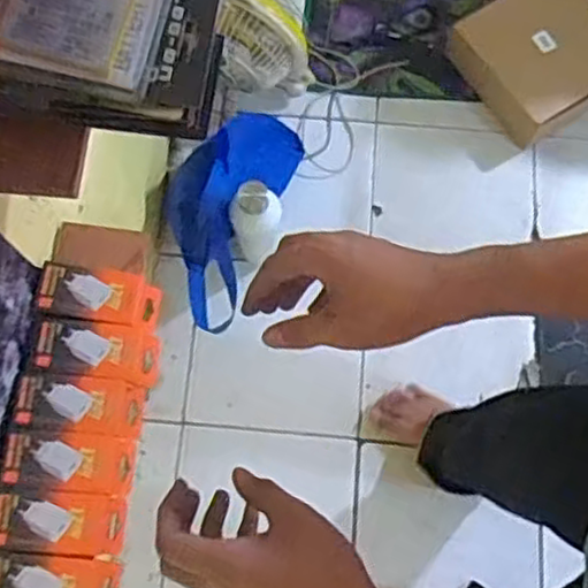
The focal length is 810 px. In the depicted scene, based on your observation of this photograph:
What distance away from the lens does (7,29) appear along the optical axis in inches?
21.85

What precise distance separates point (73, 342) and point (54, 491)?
0.15 m

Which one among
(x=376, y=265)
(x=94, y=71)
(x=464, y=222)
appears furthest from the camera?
(x=464, y=222)

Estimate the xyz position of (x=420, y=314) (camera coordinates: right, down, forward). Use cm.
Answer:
(7.0, 1.1, 45.3)

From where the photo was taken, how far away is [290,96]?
60.65 inches

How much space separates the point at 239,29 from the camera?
1.37 meters

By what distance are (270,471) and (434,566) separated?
0.30m

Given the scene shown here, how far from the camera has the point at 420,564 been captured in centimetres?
130.8

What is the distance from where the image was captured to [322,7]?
64.25 inches

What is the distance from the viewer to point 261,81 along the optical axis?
55.63 inches

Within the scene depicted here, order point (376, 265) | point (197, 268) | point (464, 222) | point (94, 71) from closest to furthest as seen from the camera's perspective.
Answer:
point (376, 265) < point (94, 71) < point (197, 268) < point (464, 222)

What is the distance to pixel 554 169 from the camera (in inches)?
59.50

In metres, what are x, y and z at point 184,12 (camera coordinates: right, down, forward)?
(-0.080, -0.206, 0.580)

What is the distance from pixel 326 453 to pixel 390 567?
20.2 centimetres

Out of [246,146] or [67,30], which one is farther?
[246,146]

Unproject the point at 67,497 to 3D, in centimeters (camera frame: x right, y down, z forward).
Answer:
(-21.6, 19.4, 77.9)

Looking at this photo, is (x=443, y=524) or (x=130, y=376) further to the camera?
(x=443, y=524)

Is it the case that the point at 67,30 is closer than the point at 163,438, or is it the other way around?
the point at 67,30

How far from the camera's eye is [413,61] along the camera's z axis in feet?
5.22

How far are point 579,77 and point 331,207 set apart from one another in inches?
20.72

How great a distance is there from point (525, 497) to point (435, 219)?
0.58 meters

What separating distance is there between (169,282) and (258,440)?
33.0cm

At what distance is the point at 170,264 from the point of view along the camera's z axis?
1.47 m
